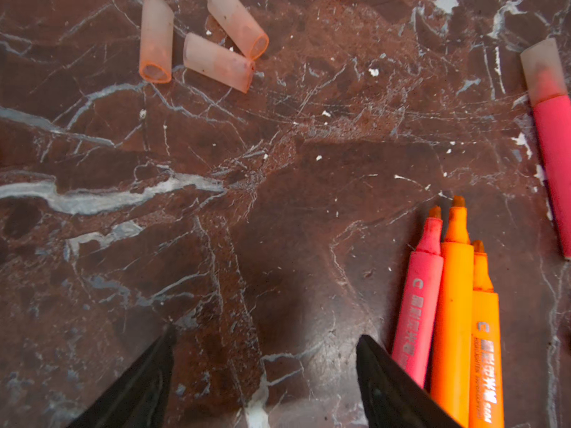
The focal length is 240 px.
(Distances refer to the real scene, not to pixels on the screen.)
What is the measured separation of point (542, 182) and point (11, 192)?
30.7 centimetres

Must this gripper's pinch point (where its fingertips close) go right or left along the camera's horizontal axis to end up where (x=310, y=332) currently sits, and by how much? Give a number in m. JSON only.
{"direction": "right", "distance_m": 0.022}

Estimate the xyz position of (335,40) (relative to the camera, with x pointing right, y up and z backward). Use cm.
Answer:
(3.0, 10.1, -15.2)

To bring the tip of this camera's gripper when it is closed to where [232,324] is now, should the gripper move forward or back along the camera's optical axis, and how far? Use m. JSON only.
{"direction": "forward", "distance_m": 0.027}

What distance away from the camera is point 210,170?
126mm

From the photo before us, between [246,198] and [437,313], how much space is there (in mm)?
119

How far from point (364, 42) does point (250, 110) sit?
0.09 m

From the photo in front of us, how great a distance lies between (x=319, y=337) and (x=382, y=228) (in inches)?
2.63

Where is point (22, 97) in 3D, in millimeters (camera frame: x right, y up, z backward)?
(-133, 55, -110)

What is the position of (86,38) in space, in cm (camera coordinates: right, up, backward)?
(-10.7, 8.8, -11.9)

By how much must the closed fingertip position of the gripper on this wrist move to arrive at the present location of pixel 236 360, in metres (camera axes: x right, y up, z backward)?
(-0.016, -0.018, -0.025)

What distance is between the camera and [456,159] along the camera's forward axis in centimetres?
16.1

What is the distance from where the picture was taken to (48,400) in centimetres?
9.9

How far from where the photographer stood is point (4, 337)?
9.8 centimetres

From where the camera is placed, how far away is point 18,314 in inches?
3.94

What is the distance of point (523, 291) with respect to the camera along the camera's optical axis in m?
0.16

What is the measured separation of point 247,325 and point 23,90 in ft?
0.52

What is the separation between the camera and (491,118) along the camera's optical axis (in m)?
0.17

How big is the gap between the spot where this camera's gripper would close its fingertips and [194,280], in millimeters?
48

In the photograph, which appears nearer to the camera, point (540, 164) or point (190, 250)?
point (190, 250)

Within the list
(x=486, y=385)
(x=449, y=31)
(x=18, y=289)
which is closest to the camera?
(x=18, y=289)

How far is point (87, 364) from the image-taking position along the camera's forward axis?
0.10 metres

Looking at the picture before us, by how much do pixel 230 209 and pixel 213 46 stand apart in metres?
0.08

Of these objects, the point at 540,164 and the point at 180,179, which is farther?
the point at 540,164

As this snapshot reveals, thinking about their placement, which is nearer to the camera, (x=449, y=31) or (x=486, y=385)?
(x=486, y=385)

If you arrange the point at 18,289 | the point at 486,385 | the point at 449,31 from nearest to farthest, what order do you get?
the point at 18,289 → the point at 486,385 → the point at 449,31

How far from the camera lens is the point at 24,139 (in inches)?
4.25
